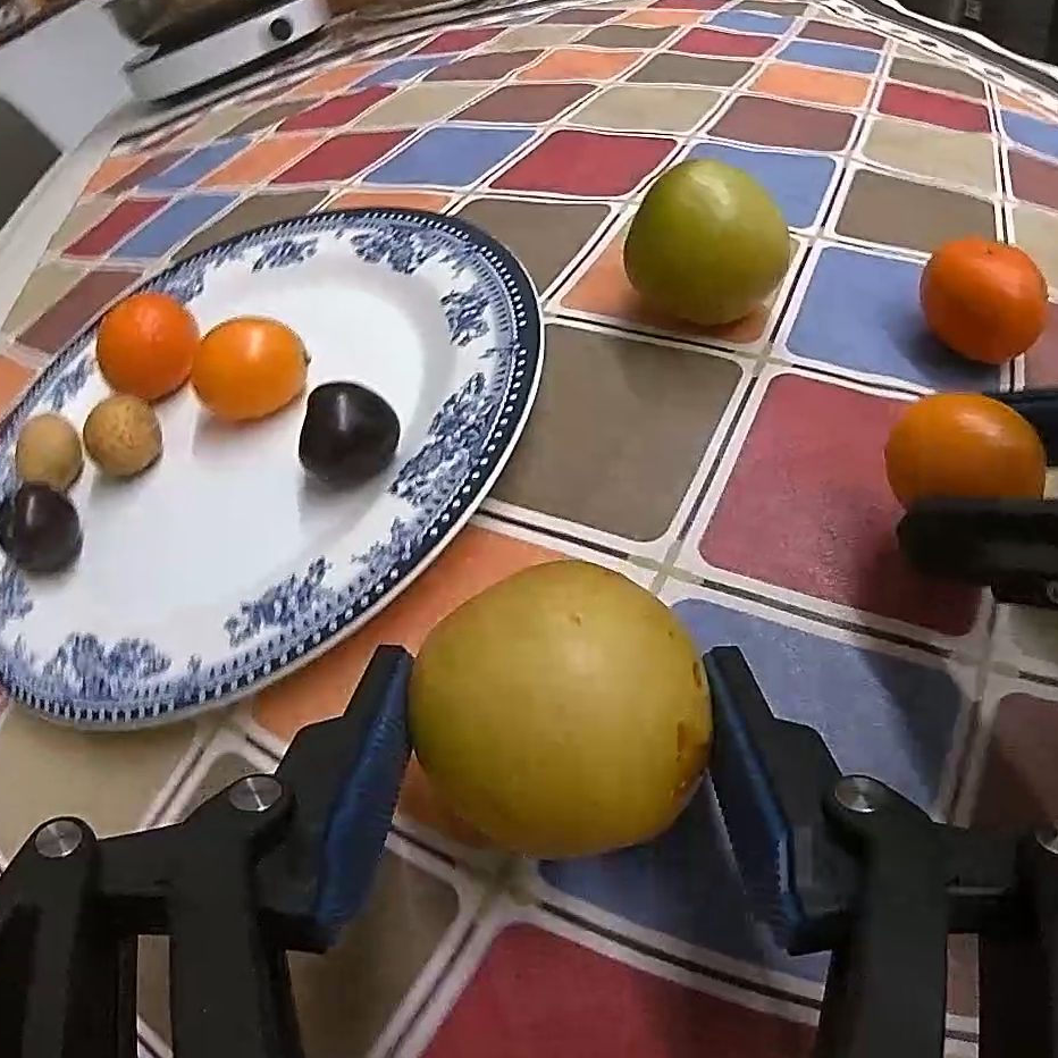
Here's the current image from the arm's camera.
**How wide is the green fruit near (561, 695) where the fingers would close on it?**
46 millimetres

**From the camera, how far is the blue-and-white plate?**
168 millimetres

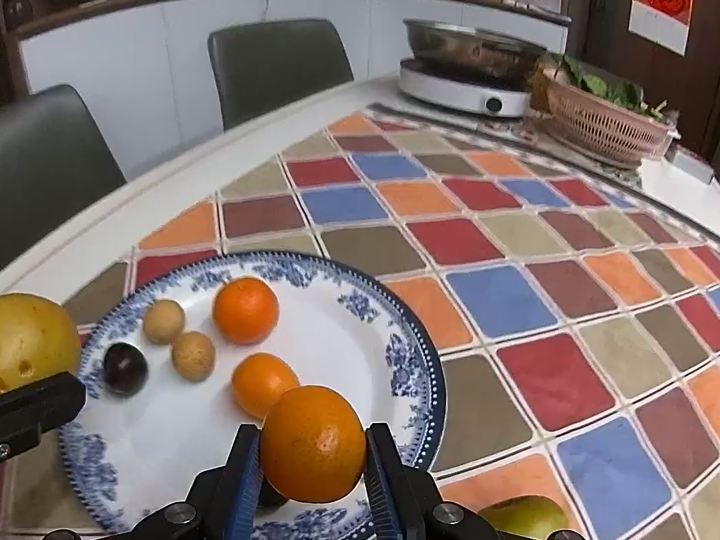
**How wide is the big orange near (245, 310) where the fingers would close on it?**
39 millimetres

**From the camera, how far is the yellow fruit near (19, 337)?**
112 millimetres

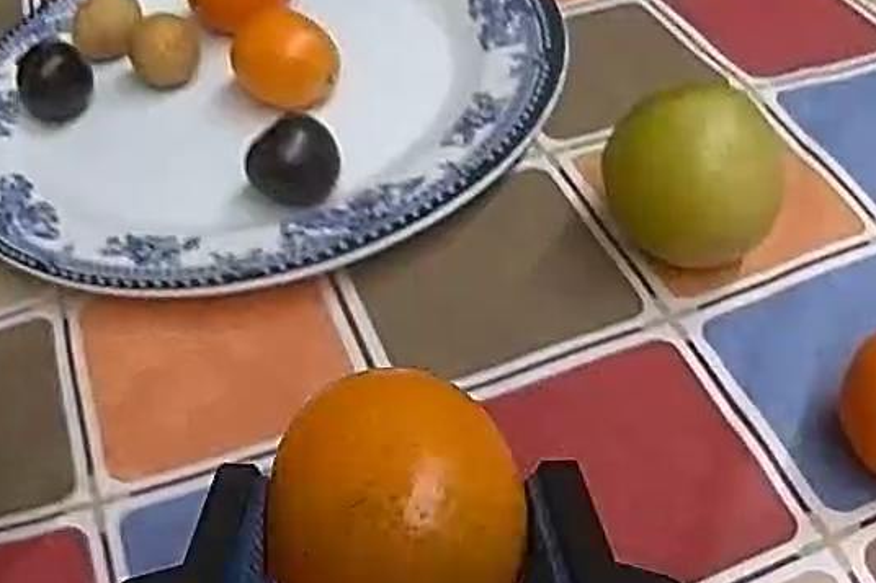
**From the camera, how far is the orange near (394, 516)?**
104 millimetres

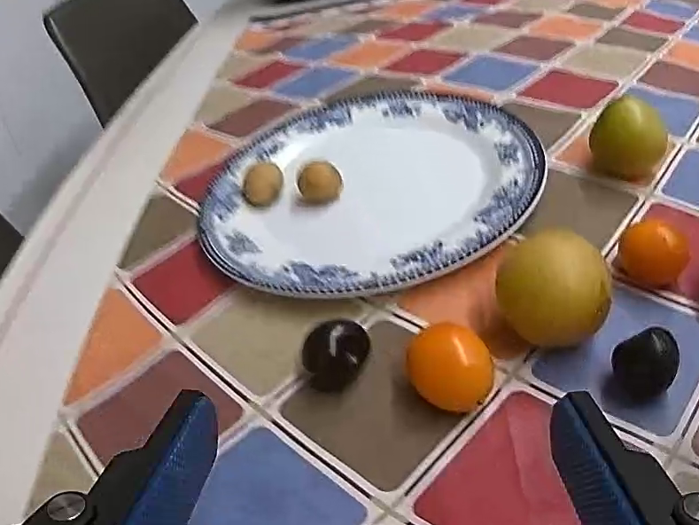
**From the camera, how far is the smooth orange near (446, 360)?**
200 millimetres

